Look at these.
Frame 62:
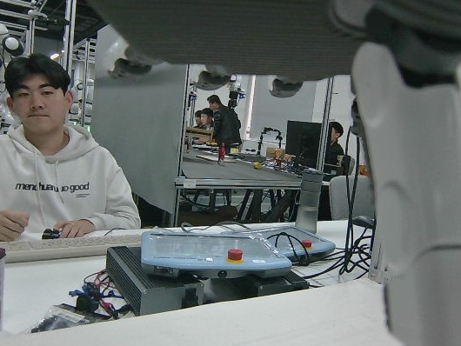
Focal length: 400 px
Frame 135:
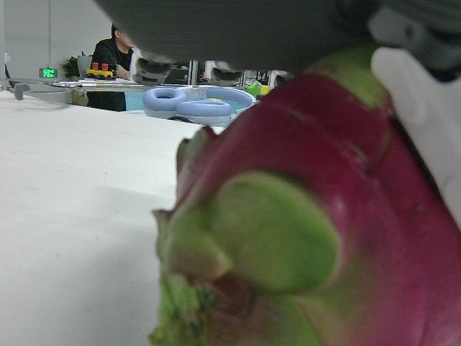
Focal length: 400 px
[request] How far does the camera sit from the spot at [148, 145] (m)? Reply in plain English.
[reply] Maybe 0.450 meters.
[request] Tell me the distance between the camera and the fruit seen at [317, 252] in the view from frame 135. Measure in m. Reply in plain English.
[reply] It's about 0.086 meters away.
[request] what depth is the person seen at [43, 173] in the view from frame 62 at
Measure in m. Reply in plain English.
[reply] 1.327 meters, roughly.
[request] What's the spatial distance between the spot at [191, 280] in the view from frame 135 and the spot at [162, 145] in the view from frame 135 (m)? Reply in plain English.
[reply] Just about 0.373 meters.
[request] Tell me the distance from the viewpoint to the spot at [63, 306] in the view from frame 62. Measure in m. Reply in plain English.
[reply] Its depth is about 0.709 meters.
